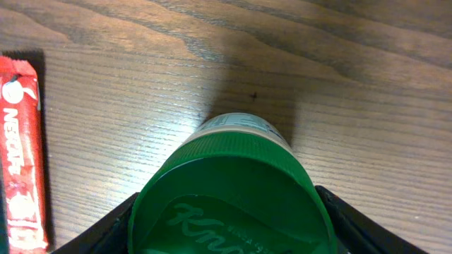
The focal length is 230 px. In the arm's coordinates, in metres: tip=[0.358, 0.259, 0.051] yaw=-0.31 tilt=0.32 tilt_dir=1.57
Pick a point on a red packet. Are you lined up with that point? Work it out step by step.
Red packet: at (21, 150)
Spot straight below the gripper: (223, 209)
Error right in the image ≈ -0.146 m
Error up in the image ≈ 0.009 m
Image right, in the arm's axes = (cos(yaw), sin(yaw)) = (cos(-0.31), sin(-0.31)) = (0.952, -0.305)
Image up, in the arm's axes = (-sin(yaw), cos(yaw)) = (0.305, 0.952)
Move = error right × image right + error up × image up = -0.146 × (0.952, -0.305) + 0.009 × (0.305, 0.952) = (-0.136, 0.053) m
New position = tip + move = (0.358, 0.259) + (-0.136, 0.053) = (0.222, 0.312) m
Length of the move = √((-0.136)² + 0.053²) = 0.146 m
Lined up (within 0.02 m)? 0.146 ≥ 0.02, so no
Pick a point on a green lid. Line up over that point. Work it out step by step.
Green lid: at (228, 201)
Spot straight below the gripper: (223, 209)
Error right in the image ≈ 0.005 m
Error up in the image ≈ 0.015 m
Image right, in the arm's axes = (cos(yaw), sin(yaw)) = (cos(-0.31), sin(-0.31)) = (0.952, -0.305)
Image up, in the arm's axes = (-sin(yaw), cos(yaw)) = (0.305, 0.952)
Move = error right × image right + error up × image up = 0.005 × (0.952, -0.305) + 0.015 × (0.305, 0.952) = (0.009, 0.013) m
New position = tip + move = (0.358, 0.259) + (0.009, 0.013) = (0.367, 0.272) m
Length of the move = √(0.009² + 0.013²) = 0.016 m
Lined up to begin with (within 0.02 m)? 0.016 < 0.02, so yes
